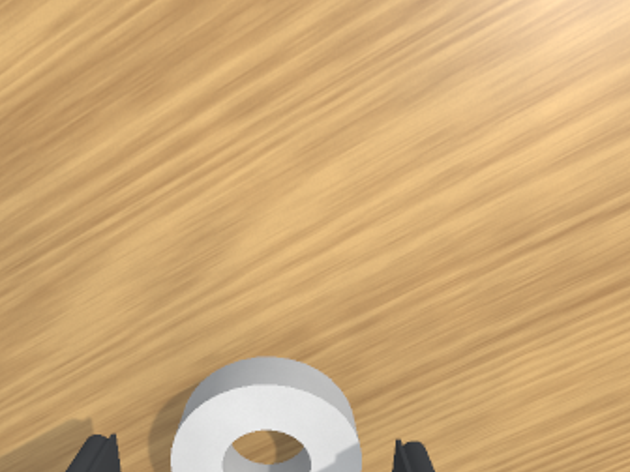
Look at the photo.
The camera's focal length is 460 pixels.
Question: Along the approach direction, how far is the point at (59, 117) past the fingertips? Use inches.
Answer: About 0.9 in

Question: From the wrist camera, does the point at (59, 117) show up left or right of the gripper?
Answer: Left

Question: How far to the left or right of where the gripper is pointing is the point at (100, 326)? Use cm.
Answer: Left by 5.7 cm

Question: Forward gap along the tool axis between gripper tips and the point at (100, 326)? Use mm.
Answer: About 24 mm

